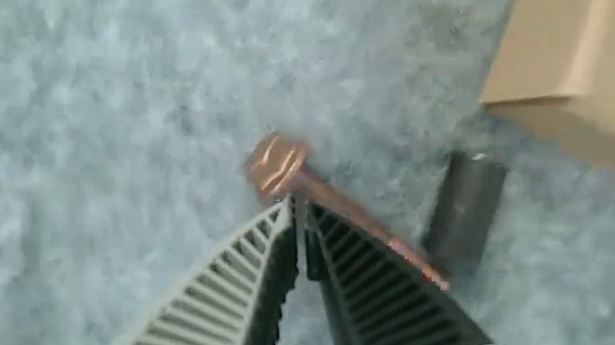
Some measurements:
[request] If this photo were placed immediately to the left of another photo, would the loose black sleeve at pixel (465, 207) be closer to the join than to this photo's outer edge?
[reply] yes
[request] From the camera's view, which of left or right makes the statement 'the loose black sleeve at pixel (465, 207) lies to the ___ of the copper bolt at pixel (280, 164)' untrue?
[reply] left
